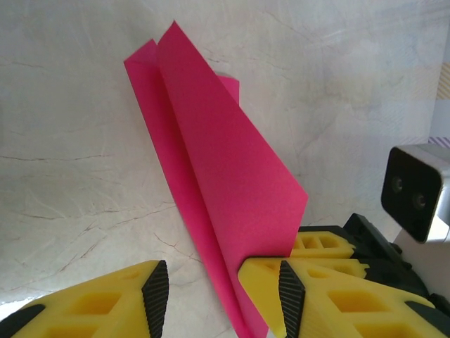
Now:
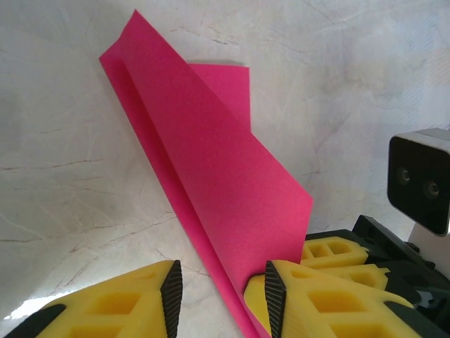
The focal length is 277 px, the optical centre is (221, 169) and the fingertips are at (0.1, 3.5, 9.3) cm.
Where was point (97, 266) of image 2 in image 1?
[105, 244]
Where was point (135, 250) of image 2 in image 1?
[137, 233]
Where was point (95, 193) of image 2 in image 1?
[106, 183]
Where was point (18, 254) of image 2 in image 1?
[44, 228]
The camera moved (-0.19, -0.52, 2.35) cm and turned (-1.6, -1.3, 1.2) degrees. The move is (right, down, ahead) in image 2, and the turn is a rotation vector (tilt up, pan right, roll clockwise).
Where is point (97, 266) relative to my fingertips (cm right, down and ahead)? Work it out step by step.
Same point in image 1: (105, 244)
Lens distortion: small
Without the rotation = (105, 244) rotated by (1.6, 1.3, -1.2) degrees = (115, 237)
Shift in y = 237 - 266 = -29 px
Pixels from centre = 237 - 169 = 68 px
Depth = (focal length * move down - pixels from centre * move ahead) / shift = (277 * (-0.52) - 68 * 2.35) / (-29) = (-144.04 - 159.8) / (-29) = -303.84 / (-29) = 10.5 cm
Right of the camera = (x - centre x) * depth / focal length = (97 - 221) * 10.5 / 277 = -4.7 cm
Down from the camera = (y - centre y) * depth / focal length = (266 - 169) * 10.5 / 277 = 3.7 cm
Offset = (right, down, depth) - fingertips = (-4.7, 3.7, 10.5) - (0.1, 3.5, 9.3) = (-4.8, 0.2, 1.2) cm
Between the fingers? maybe
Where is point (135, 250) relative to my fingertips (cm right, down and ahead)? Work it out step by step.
Same point in image 1: (137, 233)
Lens distortion: small
Without the rotation = (137, 233) rotated by (1.6, 1.3, -1.2) degrees = (146, 226)
Shift in y = 226 - 250 = -24 px
Pixels from centre = 226 - 169 = 57 px
Depth = (focal length * move down - pixels from centre * move ahead) / shift = (277 * (-0.52) - 57 * 2.35) / (-24) = (-144.04 - 133.95) / (-24) = -277.99 / (-24) = 11.6 cm
Right of the camera = (x - centre x) * depth / focal length = (135 - 221) * 11.6 / 277 = -3.6 cm
Down from the camera = (y - centre y) * depth / focal length = (250 - 169) * 11.6 / 277 = 3.4 cm
Offset = (right, down, depth) - fingertips = (-3.6, 3.4, 11.6) - (0.1, 3.5, 9.3) = (-3.7, -0.1, 2.3) cm
Between the fingers? no
